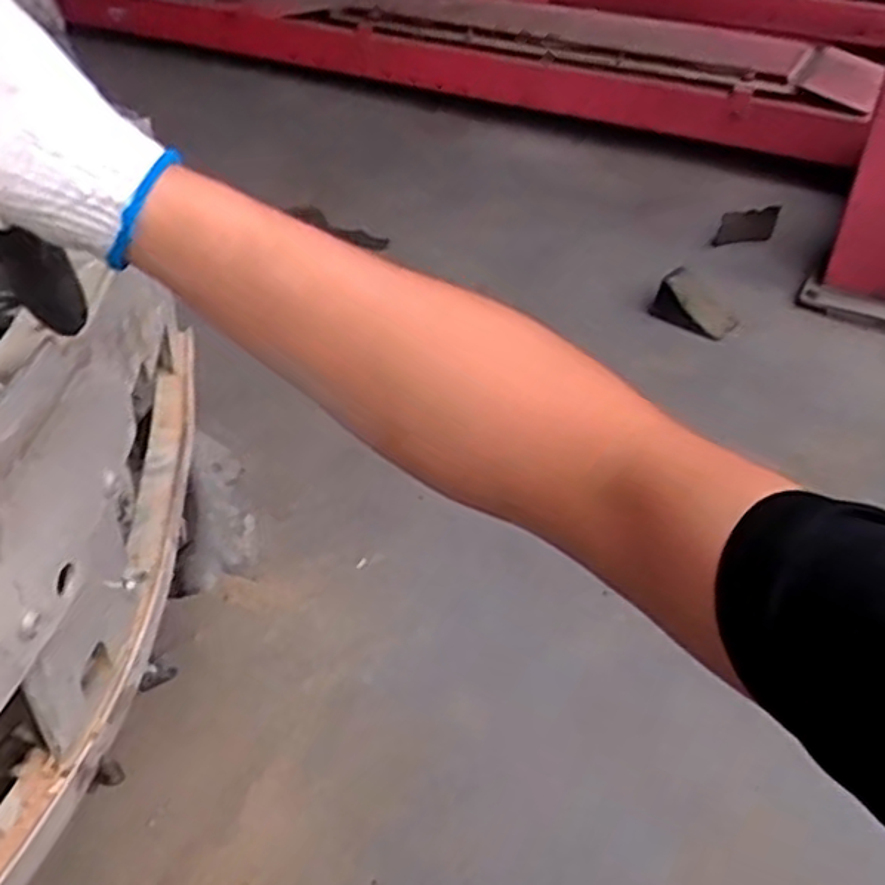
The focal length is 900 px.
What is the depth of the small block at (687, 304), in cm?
184.3
